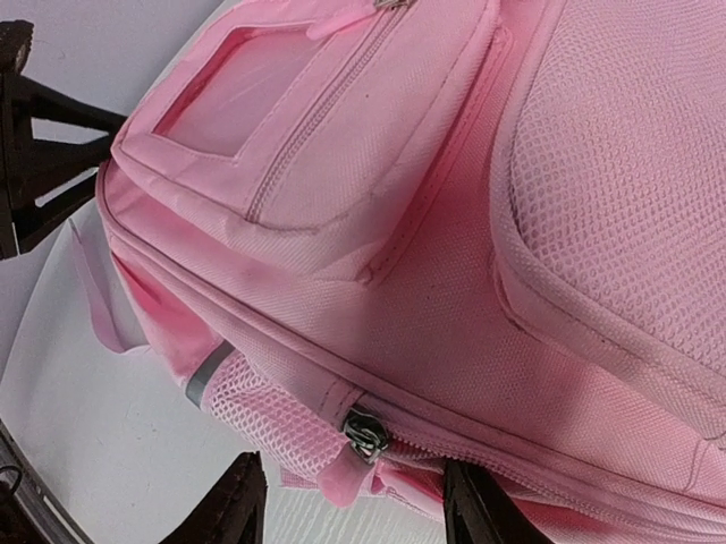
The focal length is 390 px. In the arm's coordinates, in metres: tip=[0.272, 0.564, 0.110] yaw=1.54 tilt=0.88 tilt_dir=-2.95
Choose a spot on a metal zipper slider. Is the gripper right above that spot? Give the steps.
Metal zipper slider: at (365, 433)
Where the gripper would land: (408, 446)
Offset right in the picture ≈ 0.007 m (measured in the arm's xy plane; from this camera angle, the point appears left of the landing spot)
Offset up in the picture ≈ 0.010 m
Picture right, in the arm's axes = (cos(yaw), sin(yaw)) = (cos(1.54), sin(1.54)) = (0.031, 1.000)
Picture up, in the arm's axes = (-sin(yaw), cos(yaw)) = (-1.000, 0.031)
Move = offset right * picture right + offset up * picture up = 0.007 * (0.031, 1.000) + 0.010 * (-1.000, 0.031) = (-0.010, 0.007) m
Goal = tip + move = (0.272, 0.564) + (-0.010, 0.007) = (0.262, 0.571) m
Length of the move = sqrt((-0.010)^2 + 0.007^2) = 0.012 m
Lined up (within 0.02 m)? 0.012 < 0.02, so yes
